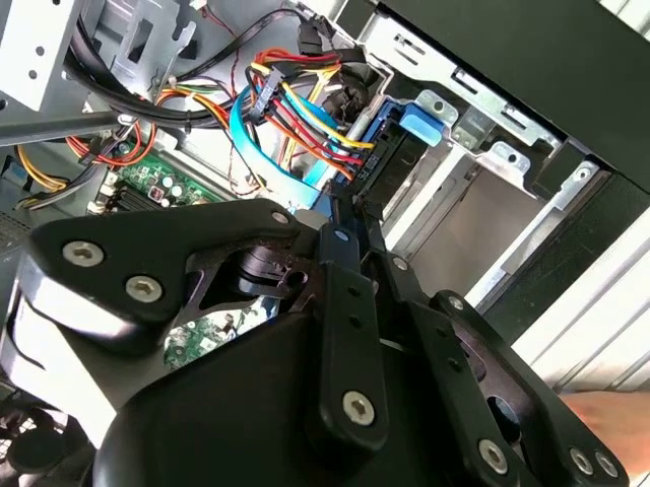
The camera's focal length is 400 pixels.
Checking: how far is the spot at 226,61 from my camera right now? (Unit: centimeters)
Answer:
30.4 cm
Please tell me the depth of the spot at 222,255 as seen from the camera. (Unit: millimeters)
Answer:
95 mm
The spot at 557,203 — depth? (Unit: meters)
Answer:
0.155 m
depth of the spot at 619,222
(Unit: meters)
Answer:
0.148 m
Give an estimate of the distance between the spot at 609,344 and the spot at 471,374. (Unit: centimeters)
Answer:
36.2 cm
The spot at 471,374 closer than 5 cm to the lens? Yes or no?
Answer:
no
